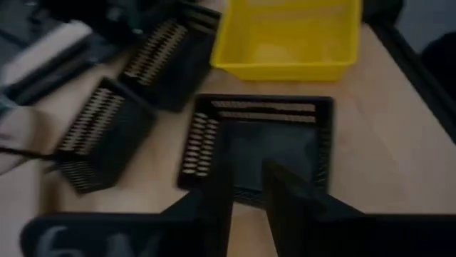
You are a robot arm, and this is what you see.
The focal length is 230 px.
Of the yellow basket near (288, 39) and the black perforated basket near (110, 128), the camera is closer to the yellow basket.
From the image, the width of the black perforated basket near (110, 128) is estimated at 4.1 in.
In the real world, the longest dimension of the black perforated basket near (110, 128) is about 6.1 in.
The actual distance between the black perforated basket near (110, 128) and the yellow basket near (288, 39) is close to 12.7 in.
